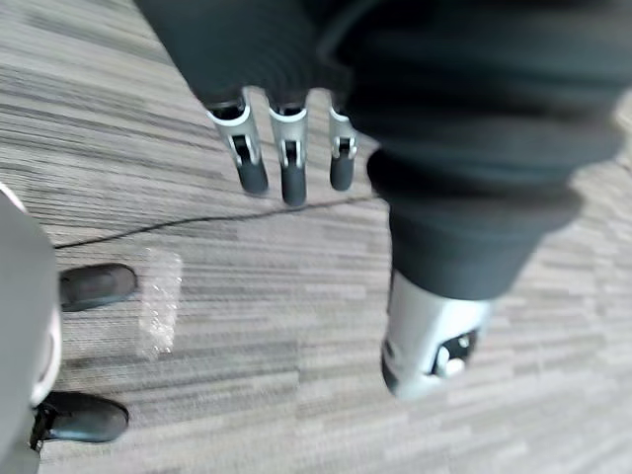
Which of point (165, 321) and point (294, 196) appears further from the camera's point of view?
point (165, 321)

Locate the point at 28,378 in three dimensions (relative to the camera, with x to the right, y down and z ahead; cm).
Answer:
(-19.2, 8.5, 19.1)

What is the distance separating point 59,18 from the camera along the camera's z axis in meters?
0.491

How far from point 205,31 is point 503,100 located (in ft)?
0.208

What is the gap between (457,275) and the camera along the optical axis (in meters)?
0.064

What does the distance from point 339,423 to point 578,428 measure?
1.063m

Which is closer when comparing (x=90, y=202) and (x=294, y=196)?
(x=294, y=196)

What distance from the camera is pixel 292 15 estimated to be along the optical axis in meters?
0.063

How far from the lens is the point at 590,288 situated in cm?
122.9

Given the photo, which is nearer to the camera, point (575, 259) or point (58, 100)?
point (58, 100)

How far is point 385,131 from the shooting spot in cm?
6.2

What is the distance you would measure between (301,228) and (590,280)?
50.73 inches

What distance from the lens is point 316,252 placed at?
2.218ft

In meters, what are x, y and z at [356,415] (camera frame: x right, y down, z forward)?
(0.074, 0.390, 0.692)

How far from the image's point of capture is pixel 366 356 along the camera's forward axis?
71.6 centimetres

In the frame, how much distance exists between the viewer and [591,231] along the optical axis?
1270mm

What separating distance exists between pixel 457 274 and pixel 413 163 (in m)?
0.025

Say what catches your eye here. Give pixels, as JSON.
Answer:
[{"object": "clear plastic scrap", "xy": [158, 301]}]
